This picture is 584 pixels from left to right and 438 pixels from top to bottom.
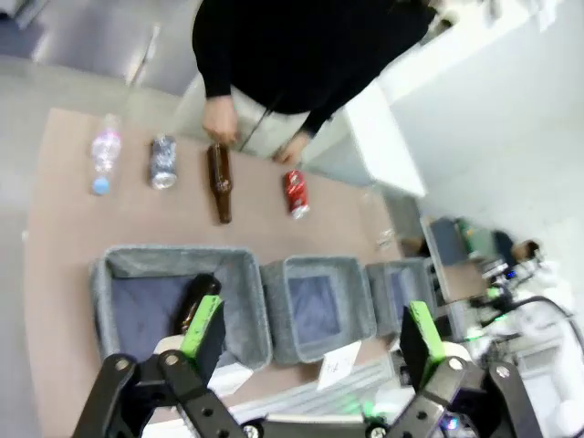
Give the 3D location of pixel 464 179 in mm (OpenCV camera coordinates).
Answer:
(1867, -481, 3219)

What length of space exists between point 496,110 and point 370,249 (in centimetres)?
224.6

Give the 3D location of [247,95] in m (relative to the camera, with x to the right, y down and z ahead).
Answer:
(-0.119, -0.346, 0.841)

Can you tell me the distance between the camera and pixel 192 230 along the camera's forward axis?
673mm

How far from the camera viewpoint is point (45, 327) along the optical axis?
39.8 centimetres

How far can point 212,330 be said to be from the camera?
0.120 m

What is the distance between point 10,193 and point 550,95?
152.96 inches

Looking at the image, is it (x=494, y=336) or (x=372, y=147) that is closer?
(x=372, y=147)

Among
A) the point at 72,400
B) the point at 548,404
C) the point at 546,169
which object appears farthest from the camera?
the point at 546,169

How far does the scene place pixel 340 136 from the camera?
2.591 meters

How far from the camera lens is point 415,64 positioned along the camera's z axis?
2095 millimetres

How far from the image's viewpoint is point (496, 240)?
2.715m

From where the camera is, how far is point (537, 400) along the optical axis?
49.51 inches

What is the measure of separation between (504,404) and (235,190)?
2.528 feet

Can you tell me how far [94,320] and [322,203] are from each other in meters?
0.735

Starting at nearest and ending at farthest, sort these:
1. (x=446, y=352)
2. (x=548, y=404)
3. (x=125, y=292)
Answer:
1. (x=446, y=352)
2. (x=125, y=292)
3. (x=548, y=404)

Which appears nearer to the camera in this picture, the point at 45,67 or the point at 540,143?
the point at 45,67

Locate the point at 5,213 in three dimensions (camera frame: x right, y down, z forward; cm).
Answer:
(-125.6, -4.4, 106.2)

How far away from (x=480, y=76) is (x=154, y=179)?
2.431m

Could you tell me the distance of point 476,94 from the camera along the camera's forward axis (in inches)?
87.17

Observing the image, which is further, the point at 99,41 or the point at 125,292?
the point at 99,41

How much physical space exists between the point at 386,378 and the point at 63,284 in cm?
106.9

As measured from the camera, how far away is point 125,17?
1.490m
